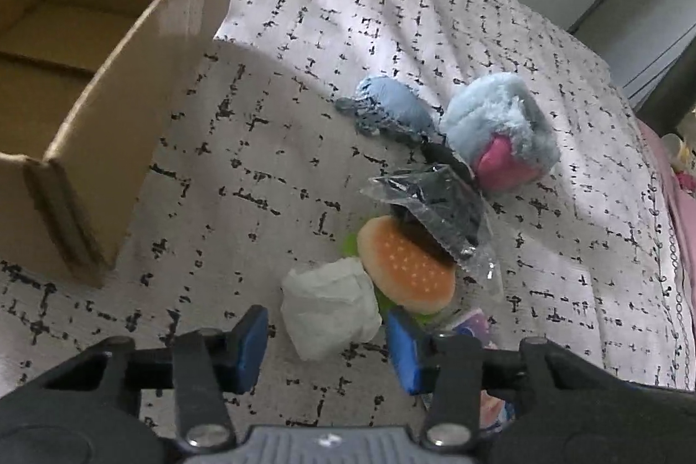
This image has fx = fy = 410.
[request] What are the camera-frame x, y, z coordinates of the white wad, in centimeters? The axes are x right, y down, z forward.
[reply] (0.2, 3.9, 16.9)
